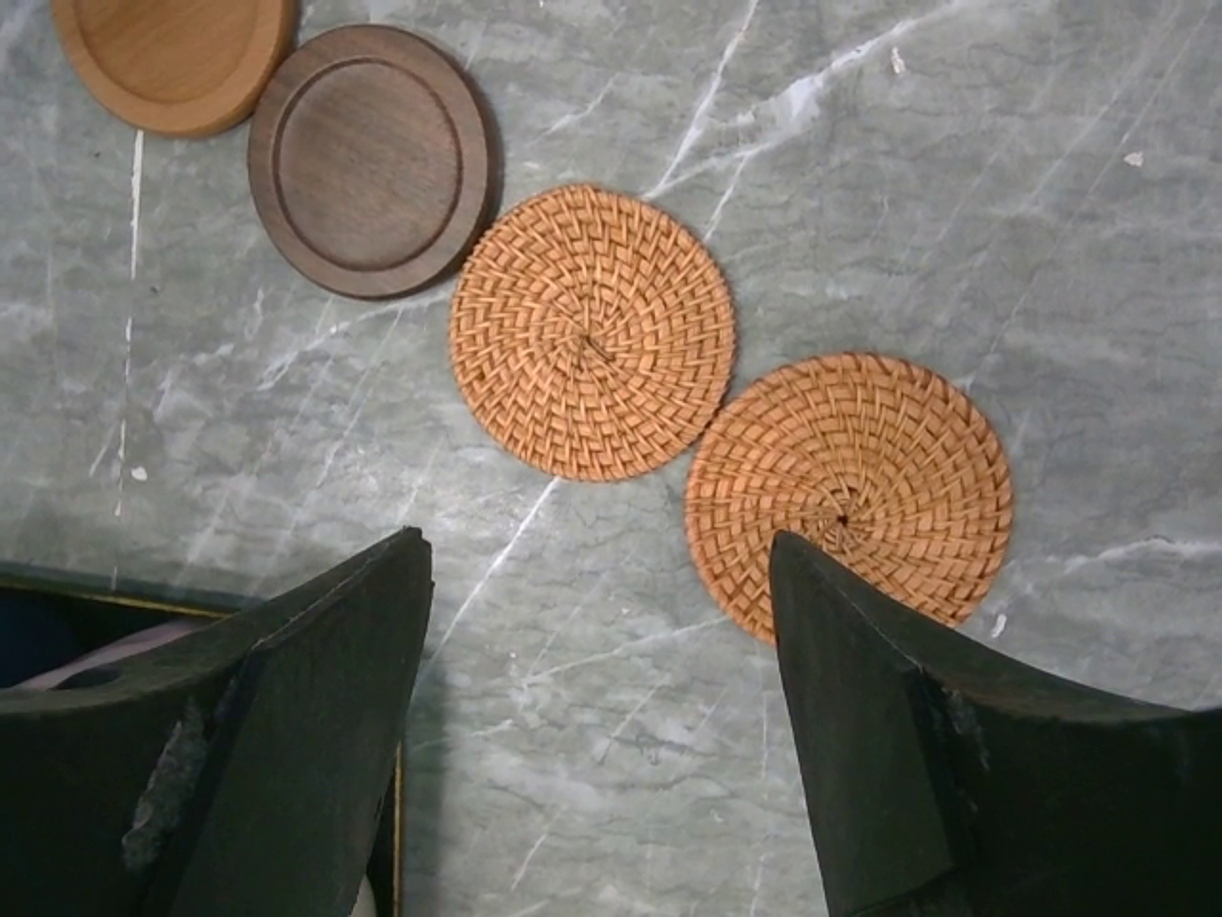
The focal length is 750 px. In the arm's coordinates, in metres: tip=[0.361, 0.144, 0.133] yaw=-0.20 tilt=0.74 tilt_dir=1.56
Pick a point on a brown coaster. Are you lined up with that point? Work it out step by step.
Brown coaster: pixel (860, 453)
Where the gripper would land if lowered vertically: (668, 461)
Gap right in the picture ≈ 0.063 m
Gap up in the picture ≈ 0.003 m
Picture right, in the arm's axes = (cos(yaw), sin(yaw)) = (cos(-0.20), sin(-0.20)) = (0.980, -0.199)
Picture up, in the arm's axes = (-sin(yaw), cos(yaw)) = (0.199, 0.980)
Move = gap right × picture right + gap up × picture up = 0.063 × (0.980, -0.199) + 0.003 × (0.199, 0.980) = (0.062, -0.010) m
Goal = tip + move = (0.361, 0.144) + (0.062, -0.010) = (0.423, 0.134) m
Length of the move = √(0.062² + (-0.010)²) = 0.063 m
Lined up (within 0.02 m)? 0.063 ≥ 0.02, so no
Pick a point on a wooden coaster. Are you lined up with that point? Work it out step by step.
Wooden coaster: pixel (371, 163)
Where the gripper would land if lowered vertically: (668, 461)
Gap right in the picture ≈ -0.102 m
Gap up in the picture ≈ 0.101 m
Picture right, in the arm's axes = (cos(yaw), sin(yaw)) = (cos(-0.20), sin(-0.20)) = (0.980, -0.199)
Picture up, in the arm's axes = (-sin(yaw), cos(yaw)) = (0.199, 0.980)
Move = gap right × picture right + gap up × picture up = -0.102 × (0.980, -0.199) + 0.101 × (0.199, 0.980) = (-0.080, 0.119) m
Goal = tip + move = (0.361, 0.144) + (-0.080, 0.119) = (0.281, 0.263) m
Length of the move = √((-0.080)² + 0.119²) = 0.143 m
Lined up (within 0.02 m)? 0.143 ≥ 0.02, so no
